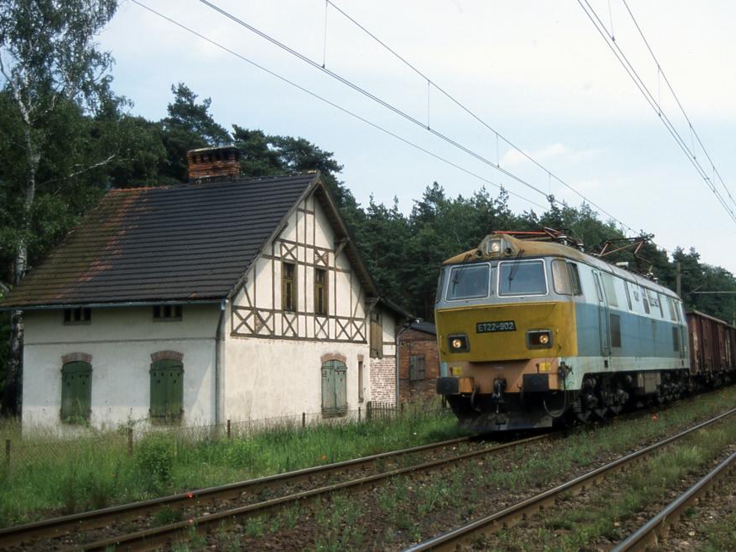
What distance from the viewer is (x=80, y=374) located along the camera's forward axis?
70.3 feet

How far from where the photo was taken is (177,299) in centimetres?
1998

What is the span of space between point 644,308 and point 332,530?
46.8 ft

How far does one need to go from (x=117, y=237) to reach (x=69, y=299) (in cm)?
324

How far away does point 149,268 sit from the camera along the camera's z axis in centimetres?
2189

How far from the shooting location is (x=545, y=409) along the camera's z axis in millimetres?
15699

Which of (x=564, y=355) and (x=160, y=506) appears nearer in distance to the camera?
(x=160, y=506)

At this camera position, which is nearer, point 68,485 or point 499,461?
point 68,485

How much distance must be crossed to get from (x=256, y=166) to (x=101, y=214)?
27.3 metres

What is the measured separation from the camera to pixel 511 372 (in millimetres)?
15728

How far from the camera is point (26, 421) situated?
21.9 metres

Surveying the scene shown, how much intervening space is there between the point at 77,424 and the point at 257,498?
1162 cm

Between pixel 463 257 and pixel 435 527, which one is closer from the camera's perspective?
pixel 435 527

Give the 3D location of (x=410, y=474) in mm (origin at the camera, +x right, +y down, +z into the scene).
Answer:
(572, 2687, 12097)

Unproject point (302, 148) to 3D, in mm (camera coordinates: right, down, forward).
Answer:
(-4170, -8182, 57384)

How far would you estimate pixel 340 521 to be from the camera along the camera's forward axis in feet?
30.5

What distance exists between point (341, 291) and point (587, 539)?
58.0 feet

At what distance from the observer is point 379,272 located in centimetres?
6171

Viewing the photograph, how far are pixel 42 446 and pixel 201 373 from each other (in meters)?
6.60

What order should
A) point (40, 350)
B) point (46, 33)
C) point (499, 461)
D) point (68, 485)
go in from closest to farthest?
point (68, 485)
point (499, 461)
point (40, 350)
point (46, 33)

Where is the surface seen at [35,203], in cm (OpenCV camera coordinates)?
(-958, -209, 2582)

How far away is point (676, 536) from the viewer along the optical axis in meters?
8.41

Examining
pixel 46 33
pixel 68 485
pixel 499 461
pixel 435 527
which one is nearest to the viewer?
pixel 435 527
